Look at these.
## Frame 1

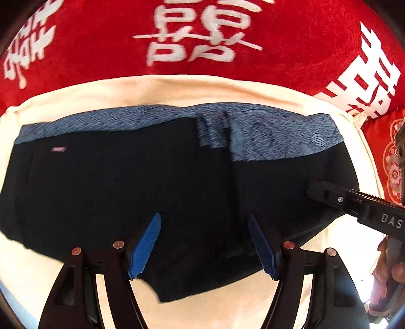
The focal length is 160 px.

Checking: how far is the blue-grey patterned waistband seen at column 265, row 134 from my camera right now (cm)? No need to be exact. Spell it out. Seventeen centimetres.
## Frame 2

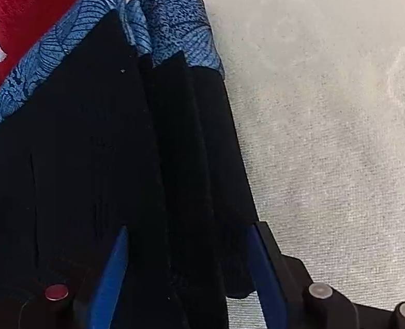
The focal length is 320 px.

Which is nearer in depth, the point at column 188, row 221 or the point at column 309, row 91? The point at column 188, row 221.
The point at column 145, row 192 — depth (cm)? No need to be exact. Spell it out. Thirteen centimetres.
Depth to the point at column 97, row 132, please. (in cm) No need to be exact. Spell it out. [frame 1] Sixteen centimetres.
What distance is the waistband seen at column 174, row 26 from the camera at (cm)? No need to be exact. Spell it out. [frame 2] Fifteen centimetres.
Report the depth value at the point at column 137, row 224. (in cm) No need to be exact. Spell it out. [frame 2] Thirteen centimetres.
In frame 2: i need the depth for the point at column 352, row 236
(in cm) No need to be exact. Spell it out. Fourteen centimetres.
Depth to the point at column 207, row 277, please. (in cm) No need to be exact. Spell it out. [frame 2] Thirteen centimetres.
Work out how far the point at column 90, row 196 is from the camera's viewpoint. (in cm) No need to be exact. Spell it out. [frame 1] Fourteen centimetres.
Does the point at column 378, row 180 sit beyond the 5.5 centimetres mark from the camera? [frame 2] Yes.
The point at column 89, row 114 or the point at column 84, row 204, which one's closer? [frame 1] The point at column 84, row 204.
